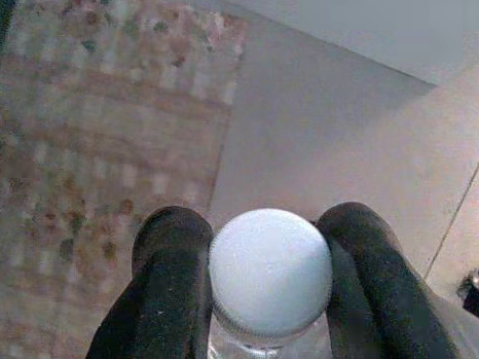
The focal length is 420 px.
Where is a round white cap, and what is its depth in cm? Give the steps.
Location: (270, 271)
Edges: (270, 209), (270, 335)
Span in pixels = 335 − 209 = 126 px
True span ≈ 2.6 cm
Depth = focal length × true span ÷ span in pixels = 420 × 2.6 ÷ 126 = 8.7 cm
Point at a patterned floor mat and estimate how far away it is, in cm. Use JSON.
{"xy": [89, 158], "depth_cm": 69.5}
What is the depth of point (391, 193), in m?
0.659
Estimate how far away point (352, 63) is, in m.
0.652
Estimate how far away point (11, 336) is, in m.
0.733
